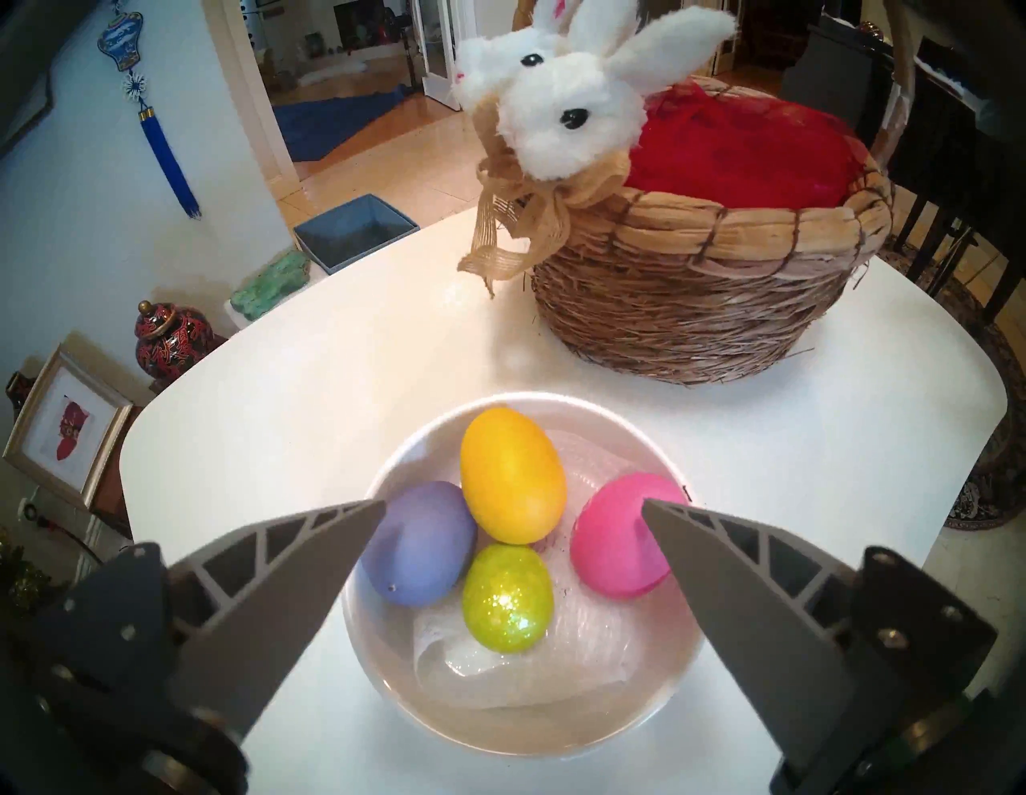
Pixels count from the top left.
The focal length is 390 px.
The span of the yellow egg at <511, 470> from edge to edge is 3.9 centimetres.
Of the egg bowl and the pink egg at <618, 559>, the more remote from the camera is the pink egg.
